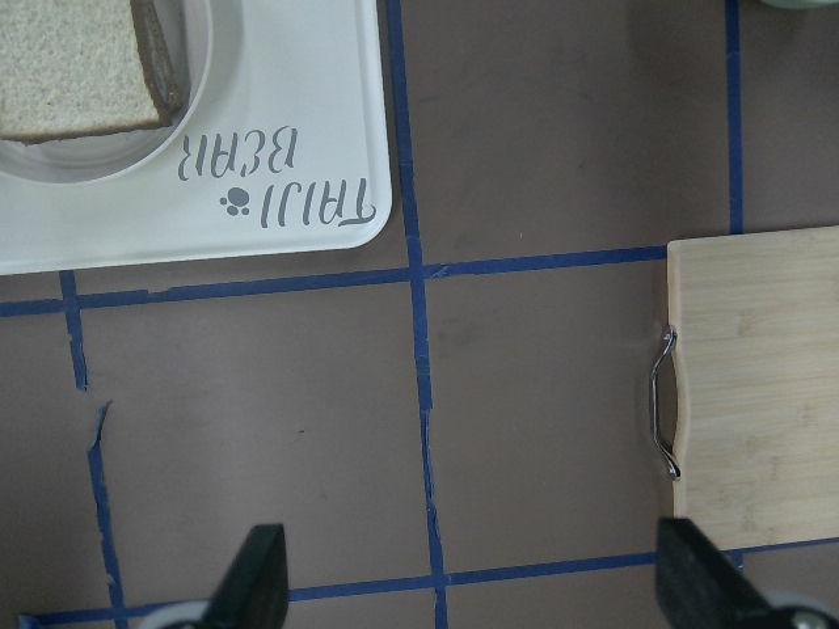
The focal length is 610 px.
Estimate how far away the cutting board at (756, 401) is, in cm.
46.5
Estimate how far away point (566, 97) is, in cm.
42.8
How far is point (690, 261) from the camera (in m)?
0.436
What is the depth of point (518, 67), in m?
0.424
